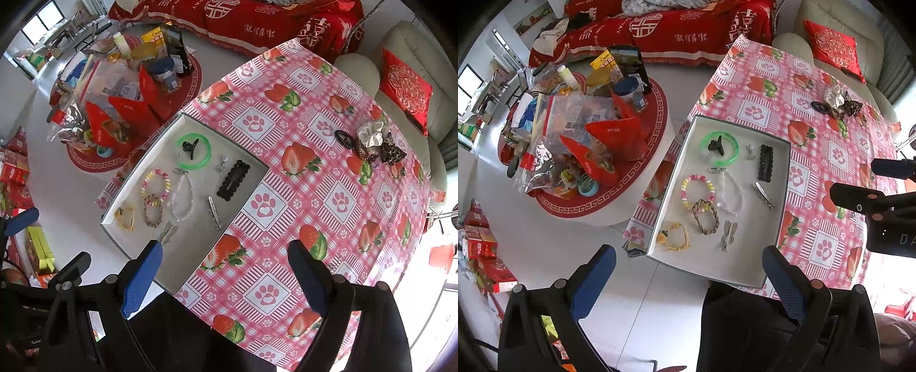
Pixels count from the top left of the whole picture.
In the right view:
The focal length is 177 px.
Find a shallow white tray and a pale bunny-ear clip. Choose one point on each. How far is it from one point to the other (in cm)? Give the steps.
Shallow white tray: at (782, 183), depth ~ 31.5 cm
Pale bunny-ear clip: at (728, 234), depth ~ 31.2 cm
Offset across the image ~ 14.9 cm
Depth offset = 31.5 - 31.2 = 0.3 cm
Total distance = sqrt(offset across the image**2 + depth offset**2) = sqrt(14.9**2 + 0.3**2) = 14.9 cm
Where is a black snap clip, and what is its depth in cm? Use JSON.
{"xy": [765, 166], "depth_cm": 33.5}
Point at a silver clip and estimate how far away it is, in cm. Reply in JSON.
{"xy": [763, 196], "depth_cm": 32.1}
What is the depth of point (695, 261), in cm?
30.4
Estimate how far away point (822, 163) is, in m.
0.33
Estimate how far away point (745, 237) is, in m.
0.31
